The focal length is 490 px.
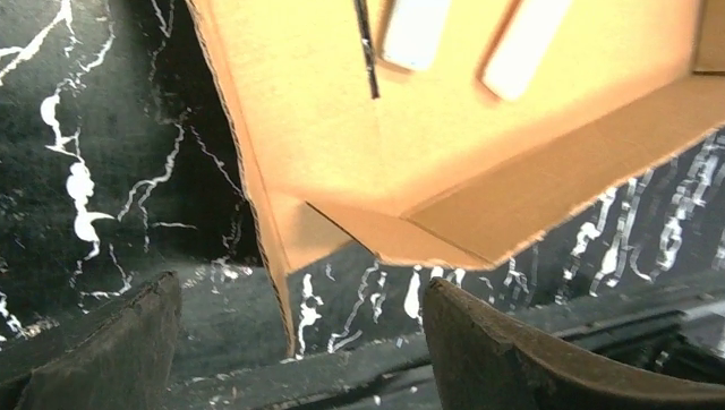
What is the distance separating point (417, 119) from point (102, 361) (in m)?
0.181

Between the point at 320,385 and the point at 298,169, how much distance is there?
120 mm

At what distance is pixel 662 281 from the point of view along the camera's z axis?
0.419m

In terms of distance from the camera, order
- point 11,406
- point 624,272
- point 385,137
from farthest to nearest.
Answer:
point 624,272 → point 385,137 → point 11,406

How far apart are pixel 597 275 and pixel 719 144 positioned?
150mm

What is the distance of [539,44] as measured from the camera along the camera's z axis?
0.251m

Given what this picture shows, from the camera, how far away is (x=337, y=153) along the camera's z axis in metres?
0.216

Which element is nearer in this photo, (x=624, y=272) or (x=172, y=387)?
(x=172, y=387)

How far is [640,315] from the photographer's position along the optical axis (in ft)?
1.375

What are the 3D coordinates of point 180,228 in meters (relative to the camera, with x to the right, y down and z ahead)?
(-0.072, 0.009, 0.187)

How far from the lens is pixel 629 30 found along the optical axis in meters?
0.306

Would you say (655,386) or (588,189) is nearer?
(655,386)

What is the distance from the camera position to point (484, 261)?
0.200 metres

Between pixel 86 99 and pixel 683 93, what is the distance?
0.334 meters

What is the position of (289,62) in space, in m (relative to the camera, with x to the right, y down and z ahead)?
(-0.029, -0.056, 0.194)

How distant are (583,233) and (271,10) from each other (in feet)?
0.834

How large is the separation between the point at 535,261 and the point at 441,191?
10.2 centimetres

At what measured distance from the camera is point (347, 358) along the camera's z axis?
0.849 feet

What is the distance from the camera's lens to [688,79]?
34.5 centimetres

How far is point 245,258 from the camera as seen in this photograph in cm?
20.6

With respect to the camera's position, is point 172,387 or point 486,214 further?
point 486,214

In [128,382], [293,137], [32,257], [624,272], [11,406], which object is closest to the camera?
[11,406]

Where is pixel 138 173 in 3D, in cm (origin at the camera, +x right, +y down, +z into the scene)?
(-8.3, -1.2, 17.3)
